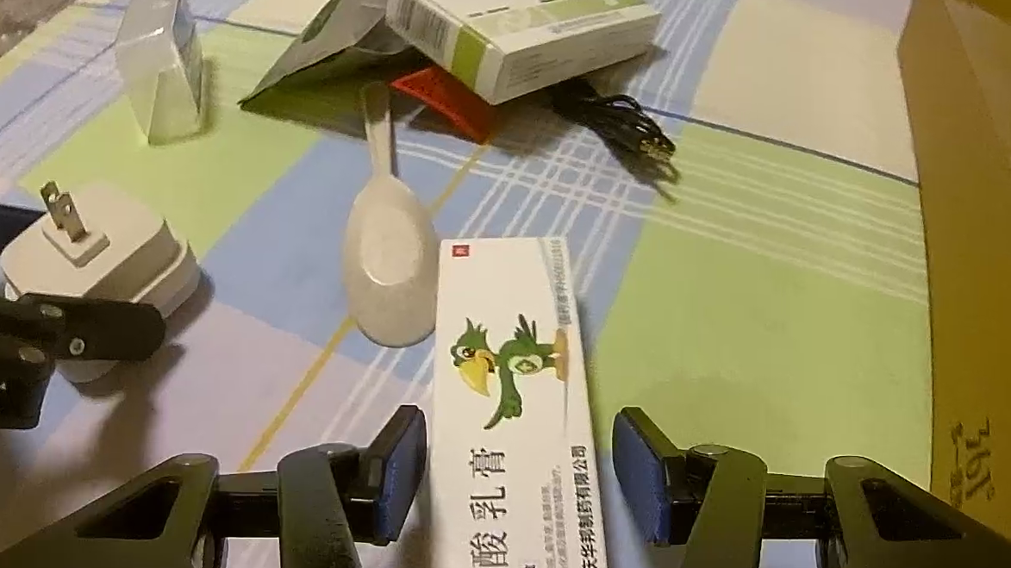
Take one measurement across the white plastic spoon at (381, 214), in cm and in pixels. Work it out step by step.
Physical size ≈ 2.8 cm
Edge pixels: (350, 213), (429, 217)
Size in the image = √((429 - 350)² + (217 - 213)²) = 79 px
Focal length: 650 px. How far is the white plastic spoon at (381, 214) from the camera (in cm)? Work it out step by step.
Depth = focal length × physical size / size in the image = 650 × 2.8 / 79 = 23.0 cm
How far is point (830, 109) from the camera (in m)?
0.299
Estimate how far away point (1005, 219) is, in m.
0.156
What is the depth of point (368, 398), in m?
0.189
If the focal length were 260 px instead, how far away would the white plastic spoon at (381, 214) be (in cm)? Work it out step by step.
Depth = focal length × physical size / size in the image = 260 × 2.8 / 79 = 9.2 cm
